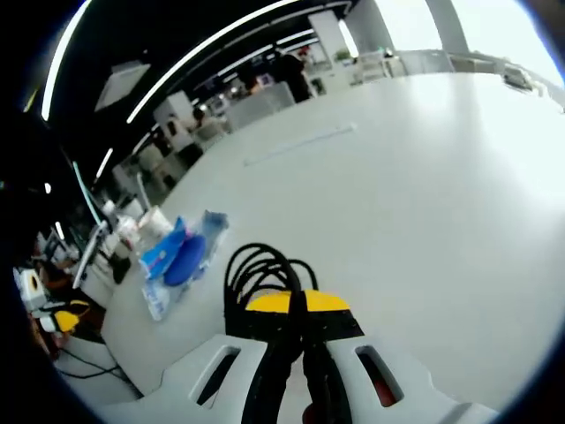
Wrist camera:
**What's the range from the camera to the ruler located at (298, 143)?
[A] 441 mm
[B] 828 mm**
[A]

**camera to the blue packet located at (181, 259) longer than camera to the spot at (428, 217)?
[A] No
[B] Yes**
[B]

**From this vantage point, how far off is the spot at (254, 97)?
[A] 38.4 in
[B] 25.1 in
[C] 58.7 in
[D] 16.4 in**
[A]

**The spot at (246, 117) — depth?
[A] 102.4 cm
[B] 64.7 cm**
[A]

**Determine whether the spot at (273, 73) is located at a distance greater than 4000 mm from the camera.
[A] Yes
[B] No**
[B]

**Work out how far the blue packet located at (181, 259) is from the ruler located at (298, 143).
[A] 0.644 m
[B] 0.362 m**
[B]

